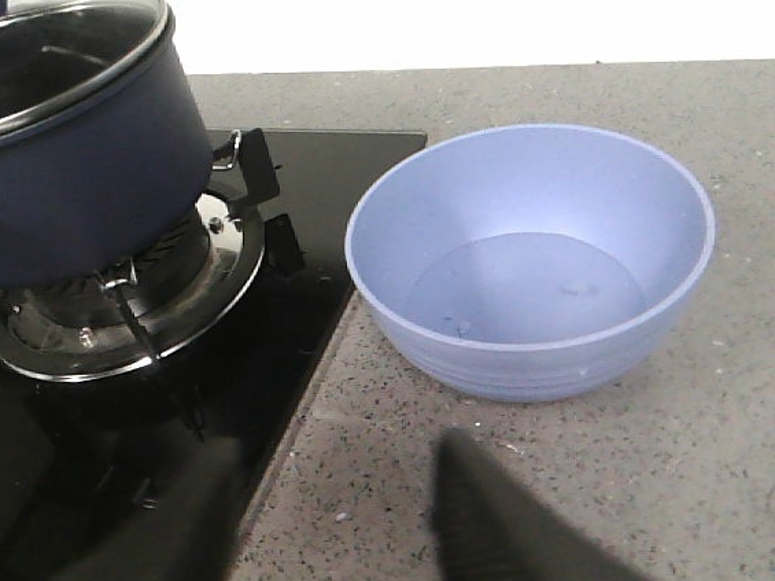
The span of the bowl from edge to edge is 136 mm.
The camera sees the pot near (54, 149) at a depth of 289 mm.
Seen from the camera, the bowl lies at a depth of 351 mm.
